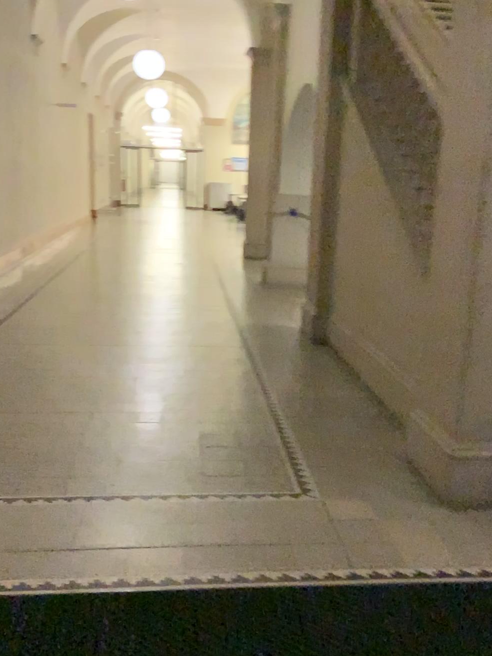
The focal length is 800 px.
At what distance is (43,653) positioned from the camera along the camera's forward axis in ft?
7.41

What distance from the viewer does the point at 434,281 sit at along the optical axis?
141 inches

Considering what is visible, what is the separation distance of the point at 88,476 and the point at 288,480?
88 cm

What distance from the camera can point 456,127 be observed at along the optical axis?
3.34 metres

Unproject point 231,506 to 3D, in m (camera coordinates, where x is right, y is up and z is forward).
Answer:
(-0.06, -0.74, 3.26)

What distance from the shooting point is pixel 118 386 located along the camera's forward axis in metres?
4.89

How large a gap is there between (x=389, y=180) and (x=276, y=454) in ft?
6.41

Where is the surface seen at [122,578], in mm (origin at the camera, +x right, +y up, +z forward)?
(-413, -840, 2668)

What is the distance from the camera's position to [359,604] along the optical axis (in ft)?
8.37

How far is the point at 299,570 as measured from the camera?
9.04ft

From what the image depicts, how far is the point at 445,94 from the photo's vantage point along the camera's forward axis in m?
3.43

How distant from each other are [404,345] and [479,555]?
55.4 inches

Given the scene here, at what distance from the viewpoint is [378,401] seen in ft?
15.9

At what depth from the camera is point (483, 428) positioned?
335 centimetres

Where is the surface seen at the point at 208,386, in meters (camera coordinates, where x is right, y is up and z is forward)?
(-0.23, -0.37, 4.96)
